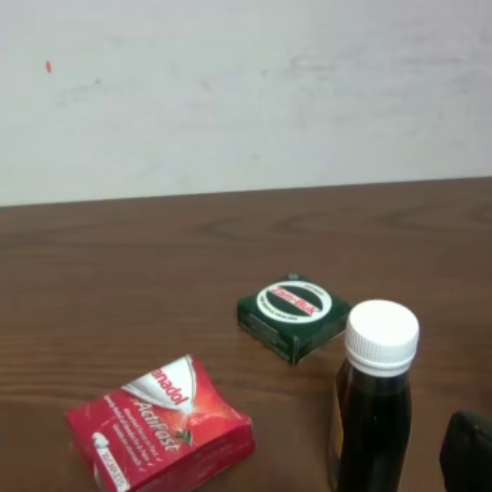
Rotate the picture 90 degrees anticlockwise: which edge, bottom or top, is the red box at (159,433) now closer to?
Answer: Bottom.
After turning the picture upside down, would the small dark bottle at (370,416) end up nearer the top edge than the white ribbed cap at (381,324)?
Answer: Yes.
Which direction, right or left, would you tug the white ribbed cap at (381,324) to get it farther from the middle of the image?
Answer: Right.
Looking from the bottom of the picture upward, is the small dark bottle at (370,416) seen later than the white ribbed cap at (381,324)?
Answer: No.
If the photo were mistakenly rotated 180 degrees and then flipped left-to-right, which side of centre would the small dark bottle at (370,416) be on, right or left?
Answer: Right.
